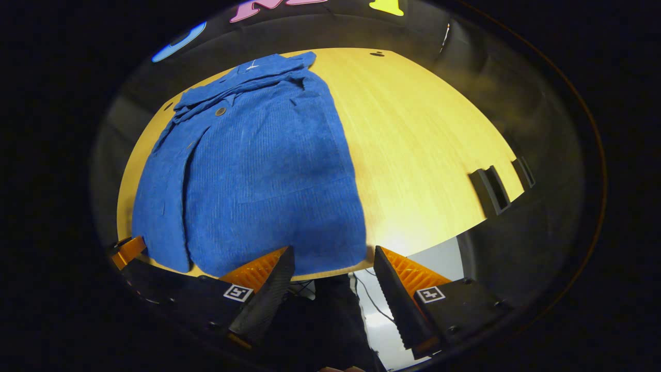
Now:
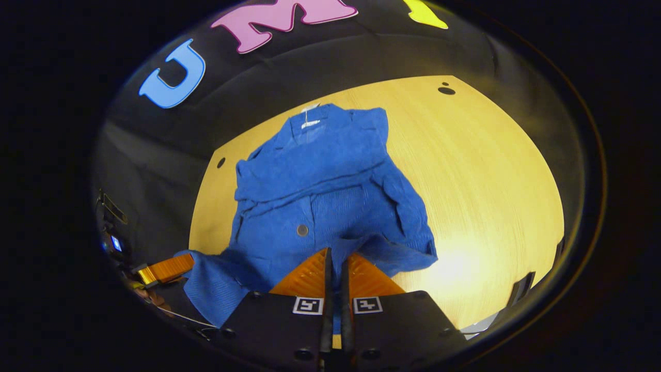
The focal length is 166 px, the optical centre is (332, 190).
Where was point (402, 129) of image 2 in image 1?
[327, 65]
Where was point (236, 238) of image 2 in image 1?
[162, 142]
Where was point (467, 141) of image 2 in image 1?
[382, 73]
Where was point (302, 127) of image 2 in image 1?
[247, 68]
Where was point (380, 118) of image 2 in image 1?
[309, 55]
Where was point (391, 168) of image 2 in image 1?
[307, 72]
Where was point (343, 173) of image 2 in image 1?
[268, 75]
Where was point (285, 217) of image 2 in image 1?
[210, 110]
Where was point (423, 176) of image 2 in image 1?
[335, 81]
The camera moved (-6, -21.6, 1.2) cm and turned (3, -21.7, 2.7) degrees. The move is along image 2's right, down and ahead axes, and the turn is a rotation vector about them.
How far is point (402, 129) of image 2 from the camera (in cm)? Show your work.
Match in image 1: (327, 65)
Lens distortion: too large to triangulate
Depth ≈ 32.7 cm
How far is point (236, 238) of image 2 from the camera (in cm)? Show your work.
Match in image 1: (162, 142)
Lens distortion: too large to triangulate
Depth ≈ 31.8 cm
